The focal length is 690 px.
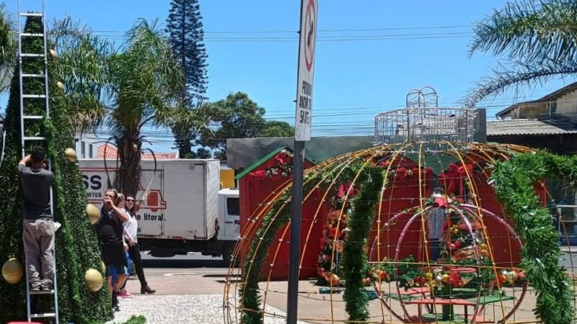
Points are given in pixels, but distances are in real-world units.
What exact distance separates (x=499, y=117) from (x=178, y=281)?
22323 mm

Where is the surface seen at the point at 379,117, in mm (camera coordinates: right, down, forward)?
(854, -425, 6527)

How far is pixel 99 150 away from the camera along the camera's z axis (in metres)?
30.0

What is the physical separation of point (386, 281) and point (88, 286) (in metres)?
3.31

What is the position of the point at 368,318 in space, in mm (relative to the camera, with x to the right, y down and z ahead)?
(691, 1348, 5945)

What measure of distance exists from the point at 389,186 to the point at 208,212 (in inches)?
315

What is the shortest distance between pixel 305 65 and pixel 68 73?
10331mm

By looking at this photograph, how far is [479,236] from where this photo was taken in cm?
1007

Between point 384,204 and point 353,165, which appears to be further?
point 384,204

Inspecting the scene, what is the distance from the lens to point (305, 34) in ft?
11.4

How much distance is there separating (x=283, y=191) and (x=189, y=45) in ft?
105

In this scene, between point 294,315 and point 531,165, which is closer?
point 294,315

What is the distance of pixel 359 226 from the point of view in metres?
6.16

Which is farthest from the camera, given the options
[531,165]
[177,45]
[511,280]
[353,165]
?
[177,45]

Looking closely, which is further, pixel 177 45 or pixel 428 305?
pixel 177 45

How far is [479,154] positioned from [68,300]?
13.8ft

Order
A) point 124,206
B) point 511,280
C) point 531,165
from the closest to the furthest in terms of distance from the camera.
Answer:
point 531,165
point 511,280
point 124,206

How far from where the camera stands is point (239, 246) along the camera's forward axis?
6.43m

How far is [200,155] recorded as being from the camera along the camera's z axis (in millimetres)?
39250

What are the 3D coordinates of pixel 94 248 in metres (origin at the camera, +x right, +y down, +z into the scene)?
(-2.05, 0.91, 7.28)

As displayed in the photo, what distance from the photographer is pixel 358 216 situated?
616 centimetres

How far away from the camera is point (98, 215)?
749cm

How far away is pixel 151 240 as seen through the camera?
61.5 ft
